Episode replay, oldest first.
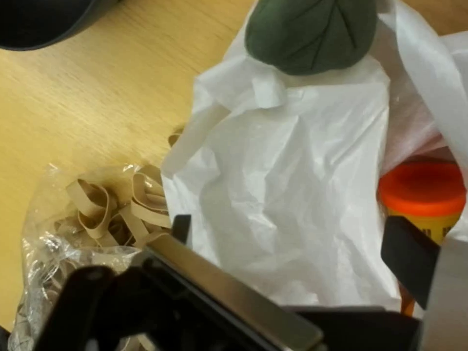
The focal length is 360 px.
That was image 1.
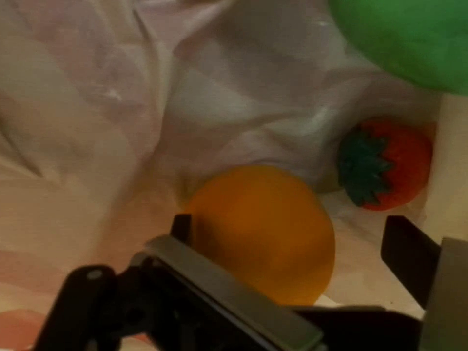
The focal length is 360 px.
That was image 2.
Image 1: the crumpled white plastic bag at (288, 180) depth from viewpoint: 19.0 centimeters
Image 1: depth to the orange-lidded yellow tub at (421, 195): 20.4 centimeters
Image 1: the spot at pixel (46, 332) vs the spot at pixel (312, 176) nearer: The spot at pixel (46, 332)
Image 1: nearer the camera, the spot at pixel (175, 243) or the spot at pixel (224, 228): The spot at pixel (175, 243)
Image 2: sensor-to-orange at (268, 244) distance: 14.8 centimeters
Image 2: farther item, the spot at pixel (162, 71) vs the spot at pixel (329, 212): The spot at pixel (329, 212)
